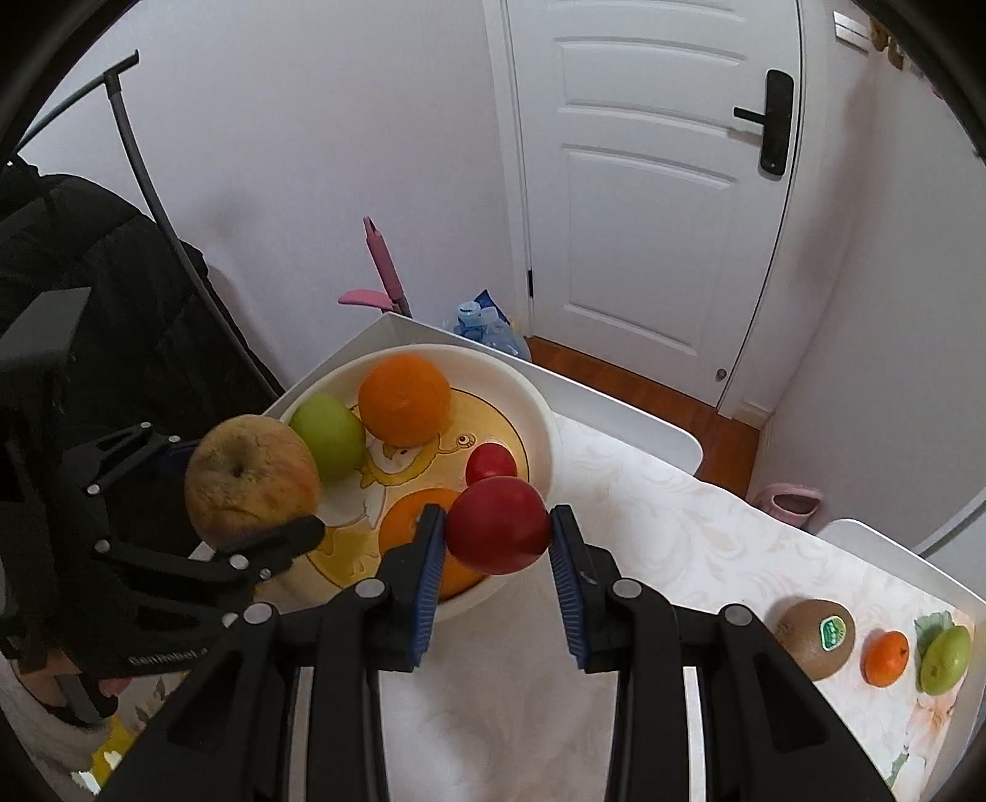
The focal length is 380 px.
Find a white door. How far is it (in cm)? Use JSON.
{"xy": [647, 185], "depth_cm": 79.1}
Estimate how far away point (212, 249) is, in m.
0.460
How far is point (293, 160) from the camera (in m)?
0.497
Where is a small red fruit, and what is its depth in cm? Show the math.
Position in the image: (498, 525)
Endpoints: (446, 525), (550, 525)
Apparent span = 550 - 446 = 104 px
True span: about 3.1 cm
Depth = focal length * true span / apparent span = 380 * 3.1 / 104 = 11.3 cm
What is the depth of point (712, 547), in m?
0.189
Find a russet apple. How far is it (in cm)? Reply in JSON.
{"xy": [250, 479], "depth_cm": 13.6}
